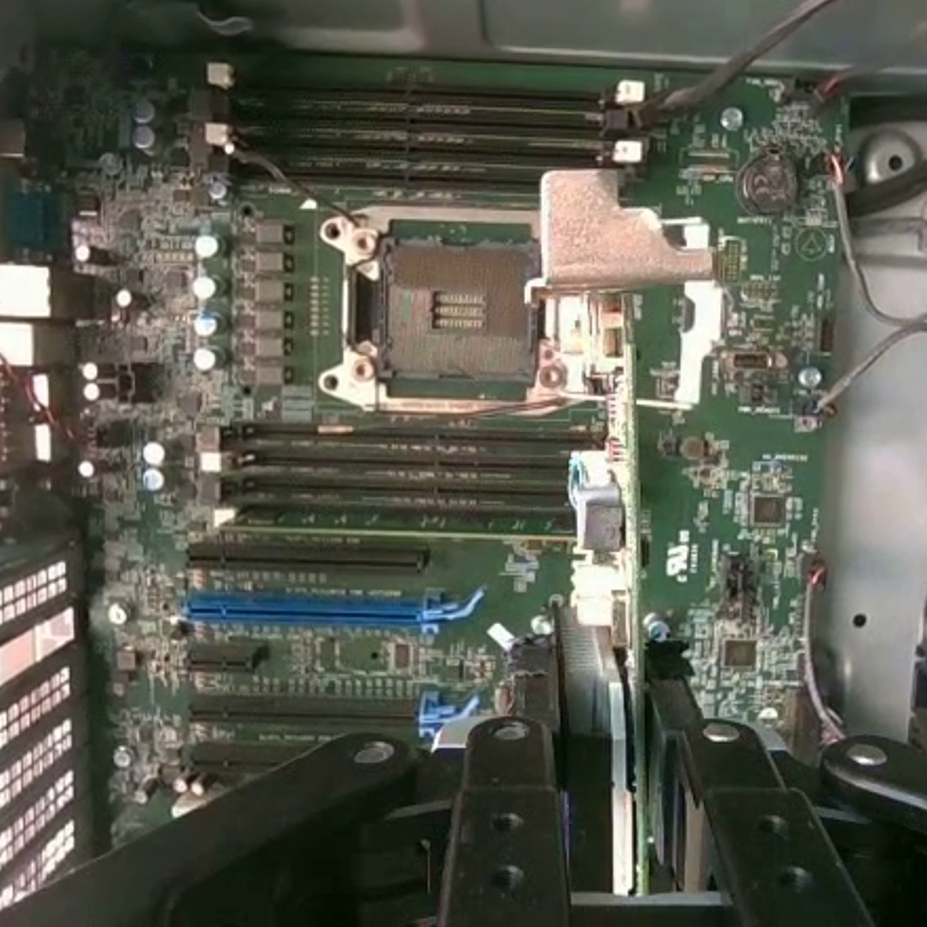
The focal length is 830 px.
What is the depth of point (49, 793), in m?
0.299
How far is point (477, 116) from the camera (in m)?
0.302
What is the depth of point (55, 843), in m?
0.304
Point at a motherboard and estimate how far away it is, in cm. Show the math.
Pixel: (451, 367)
Endpoints: (72, 444), (819, 458)
Size in the image = sqrt((819 - 72)^2 + (458 - 444)^2) = 747 px
True size ≈ 28.3 cm
Distance from the camera = focal length * true size / size in the image = 830 * 28.3 / 747 = 31.4 cm
